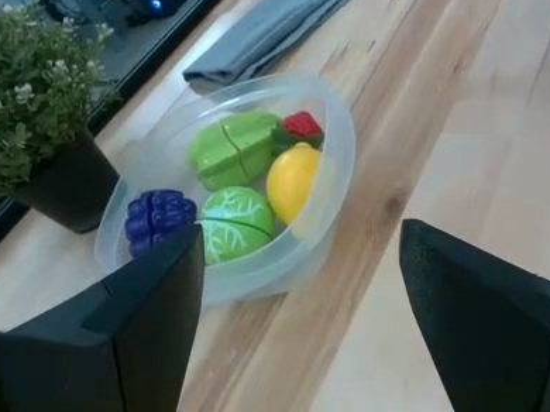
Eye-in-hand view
gap fingertips the green toy fruit @ [234, 215]	6.2 inches
the yellow fruit @ [295, 167] distance along gripper axis	6.1 inches
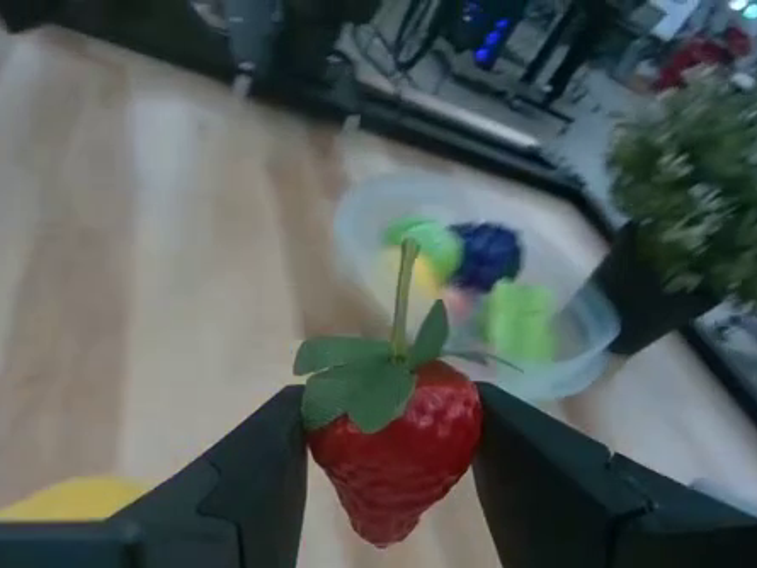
gap fingertips the container @ [392, 196]	10.7 inches
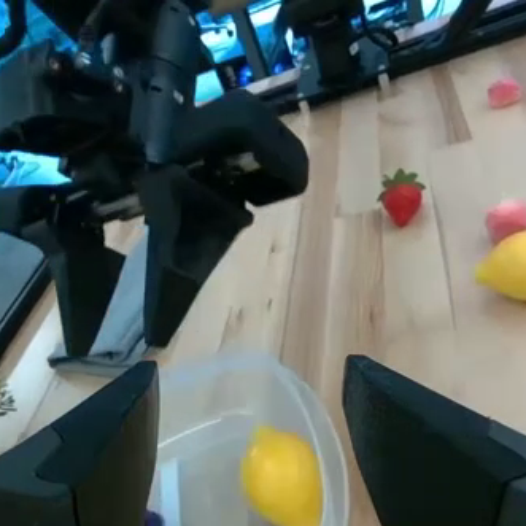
gap fingertips the red strawberry @ [402, 188]	14.9 inches
